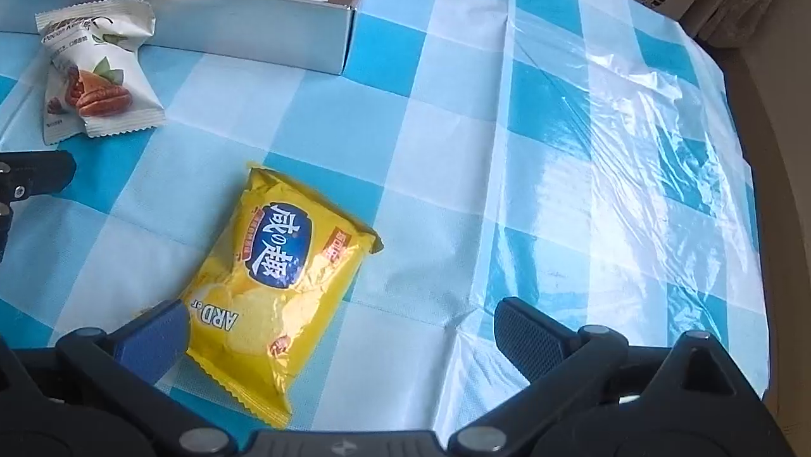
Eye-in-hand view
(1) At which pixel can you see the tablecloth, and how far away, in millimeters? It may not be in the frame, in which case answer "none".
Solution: (x=566, y=116), 252 millimeters
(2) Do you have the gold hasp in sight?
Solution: no
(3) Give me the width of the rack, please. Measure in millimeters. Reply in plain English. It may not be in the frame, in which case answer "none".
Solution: none
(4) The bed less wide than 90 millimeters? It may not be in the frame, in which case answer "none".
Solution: none
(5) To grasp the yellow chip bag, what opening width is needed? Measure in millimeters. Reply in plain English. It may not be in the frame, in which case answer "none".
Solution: To fit around the yellow chip bag, the fingers should spread 52 millimeters.
